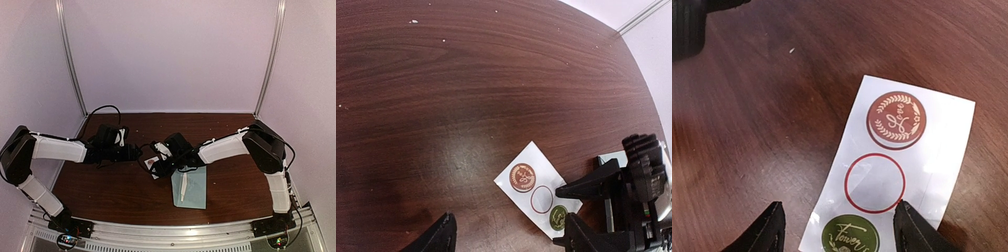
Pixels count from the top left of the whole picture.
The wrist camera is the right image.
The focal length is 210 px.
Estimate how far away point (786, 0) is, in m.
0.177
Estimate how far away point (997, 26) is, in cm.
10.1
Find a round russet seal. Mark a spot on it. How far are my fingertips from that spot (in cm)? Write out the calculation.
Where the fingertips would meet: at (839, 214), depth ≈ 9.2 cm
Round russet seal: at (896, 119), depth ≈ 11.1 cm
Ahead = object depth - fingertip depth = 11.1 - 9.2 = 1.9 cm
Right of the fingertips ≈ 3.1 cm
Down from the fingertips ≈ -4.5 cm
Straight-line distance = √(ahead² + right² + down²) = √(1.9² + 3.1² + (-4.5)²) = 5.8 cm
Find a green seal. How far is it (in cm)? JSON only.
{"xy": [850, 236], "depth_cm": 9.9}
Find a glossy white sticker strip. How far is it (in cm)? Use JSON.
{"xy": [926, 140], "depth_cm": 10.1}
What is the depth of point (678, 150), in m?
0.178
